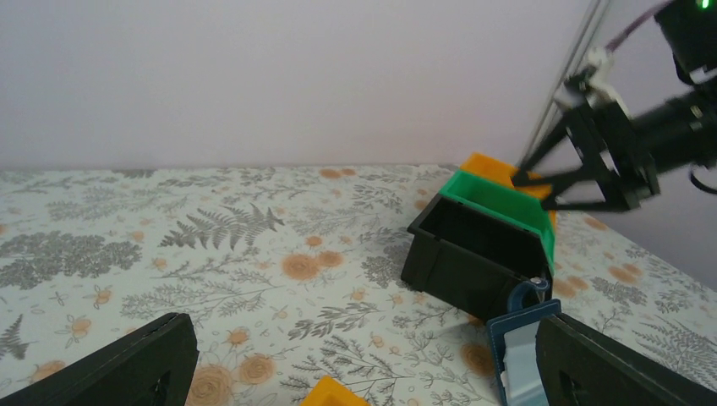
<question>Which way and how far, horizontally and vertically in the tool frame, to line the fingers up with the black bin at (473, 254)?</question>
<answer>To line the gripper up with the black bin at (473, 254) in its own frame, it should move 11.6 centimeters to the right and 14.4 centimeters down.</answer>
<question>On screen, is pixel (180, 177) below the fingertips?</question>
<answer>No.</answer>
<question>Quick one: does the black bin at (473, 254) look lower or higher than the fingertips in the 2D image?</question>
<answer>The black bin at (473, 254) is higher in the 2D image.</answer>
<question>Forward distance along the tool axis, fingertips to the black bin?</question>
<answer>The approach-axis offset between the TCP and the black bin is 26.1 centimeters.</answer>
